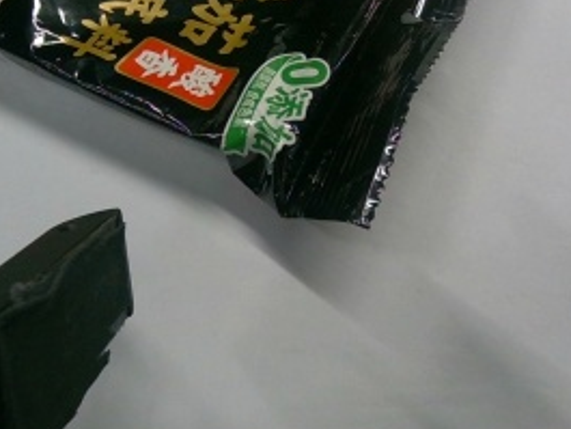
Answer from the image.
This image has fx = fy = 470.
[INFO] the spot at pixel (276, 102)-the spot at pixel (11, 160) closer to camera: the spot at pixel (276, 102)
[INFO] the spot at pixel (541, 87)–the spot at pixel (276, 102) distance: 4 in
[INFO] the spot at pixel (87, 100) camera depth: 7 in
[INFO] estimated depth of the spot at pixel (438, 143): 6 in
[INFO] farthest of the spot at pixel (233, 85) and the spot at pixel (541, 87): the spot at pixel (541, 87)
[INFO] the spot at pixel (444, 169) range from camera: 6 in
